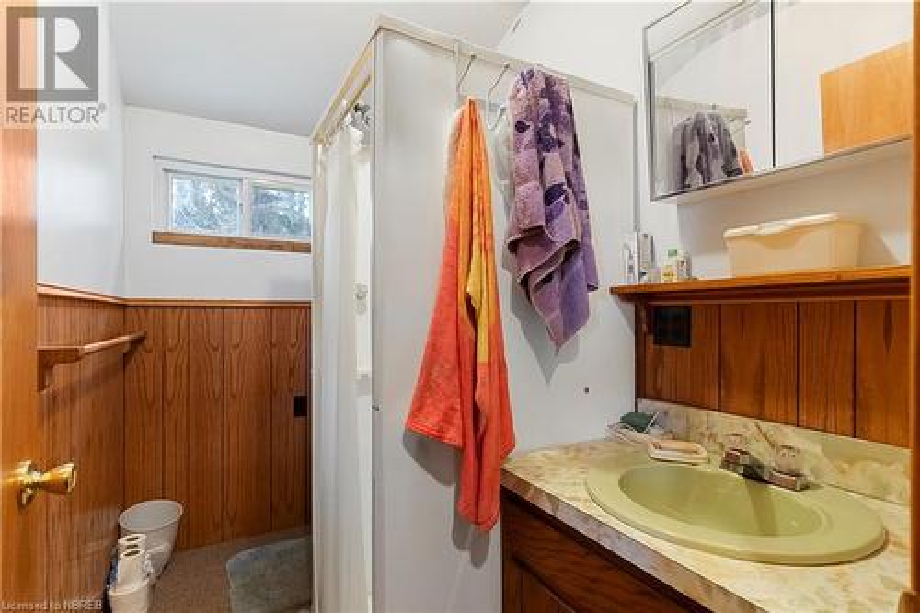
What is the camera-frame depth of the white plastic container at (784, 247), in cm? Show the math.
Opposite edges: (726, 248), (862, 237)
Real span across the line of sight ~ 29.8 cm
Span in the image = sqrt((862 - 726)**2 + (248 - 237)**2) = 136 px
Focal length ~ 430 px
Depth = focal length * real span / span in the image = 430 * 29.8 / 136 = 94.2 cm
